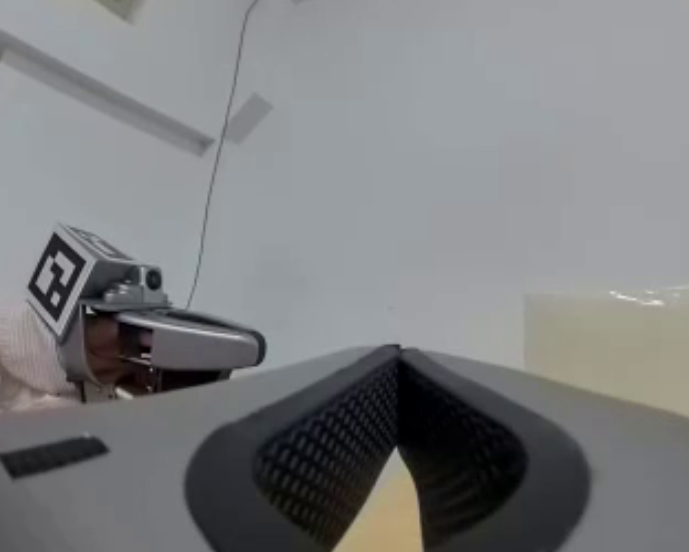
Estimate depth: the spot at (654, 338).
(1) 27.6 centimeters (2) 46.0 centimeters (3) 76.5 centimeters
1
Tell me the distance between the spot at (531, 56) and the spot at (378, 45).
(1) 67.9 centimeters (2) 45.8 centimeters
2
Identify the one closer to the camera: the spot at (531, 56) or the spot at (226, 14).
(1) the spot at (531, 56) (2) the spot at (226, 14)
1
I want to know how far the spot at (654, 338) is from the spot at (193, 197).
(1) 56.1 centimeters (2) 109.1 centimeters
2
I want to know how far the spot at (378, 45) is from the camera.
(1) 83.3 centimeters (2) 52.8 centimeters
1
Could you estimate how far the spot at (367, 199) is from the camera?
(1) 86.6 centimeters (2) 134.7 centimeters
1
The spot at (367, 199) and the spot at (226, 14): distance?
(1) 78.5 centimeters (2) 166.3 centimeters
1
